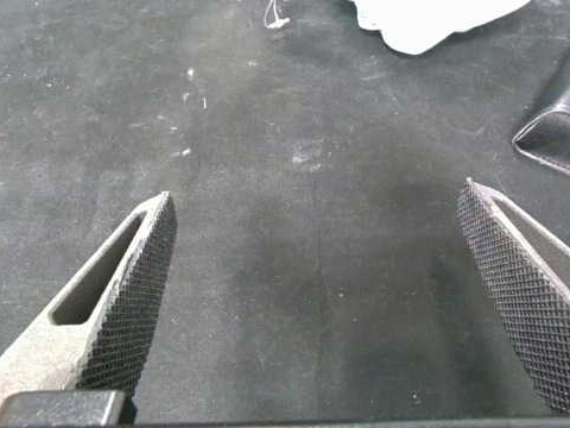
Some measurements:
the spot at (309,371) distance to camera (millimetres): 179
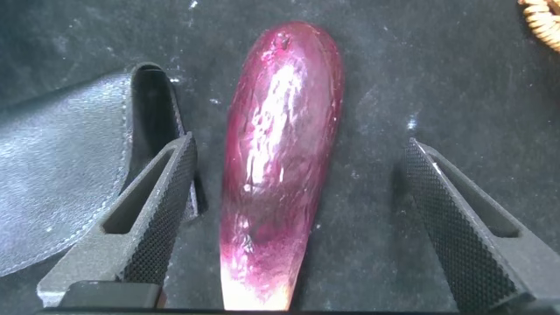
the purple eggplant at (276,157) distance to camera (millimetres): 109
